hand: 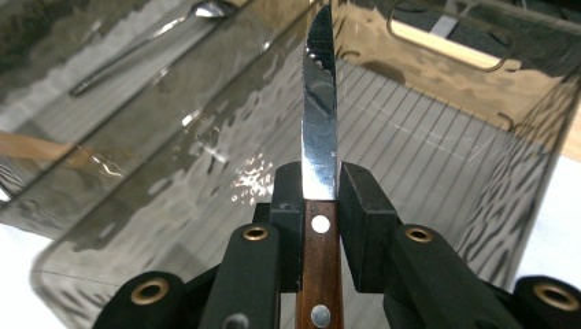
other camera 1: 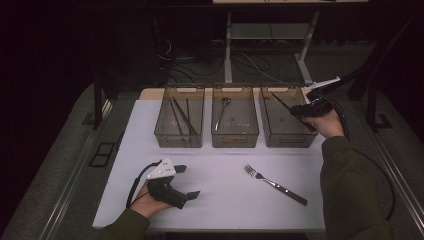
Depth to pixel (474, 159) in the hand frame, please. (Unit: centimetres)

Approx. 20.8 cm

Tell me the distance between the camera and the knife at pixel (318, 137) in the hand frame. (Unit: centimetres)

Approx. 10.3 cm

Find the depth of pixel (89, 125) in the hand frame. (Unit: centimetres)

Approx. 25.0 cm

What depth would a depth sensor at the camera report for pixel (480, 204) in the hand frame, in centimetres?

Approx. 18.7 cm

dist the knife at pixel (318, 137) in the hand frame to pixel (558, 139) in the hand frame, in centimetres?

Approx. 11.7 cm

